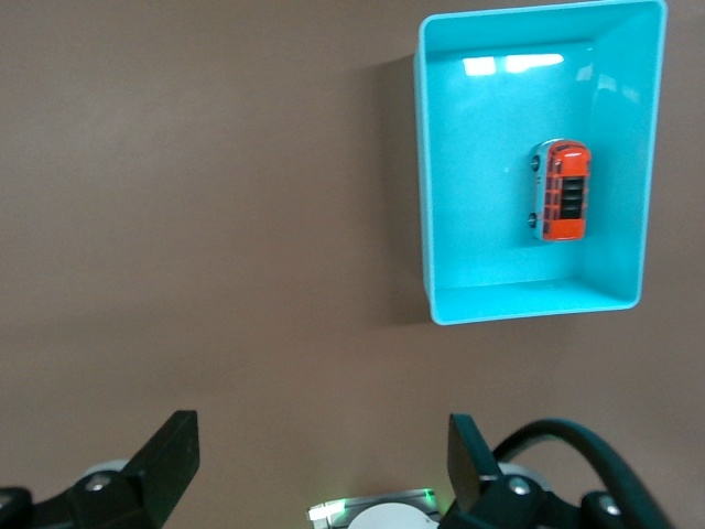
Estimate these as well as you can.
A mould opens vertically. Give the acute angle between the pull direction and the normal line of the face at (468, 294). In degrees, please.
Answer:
84
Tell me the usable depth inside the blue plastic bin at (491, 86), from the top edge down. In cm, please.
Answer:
9.9
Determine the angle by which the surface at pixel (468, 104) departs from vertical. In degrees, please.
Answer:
90
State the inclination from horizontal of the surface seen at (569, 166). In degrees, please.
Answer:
6
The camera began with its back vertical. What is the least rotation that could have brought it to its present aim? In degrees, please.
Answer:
76
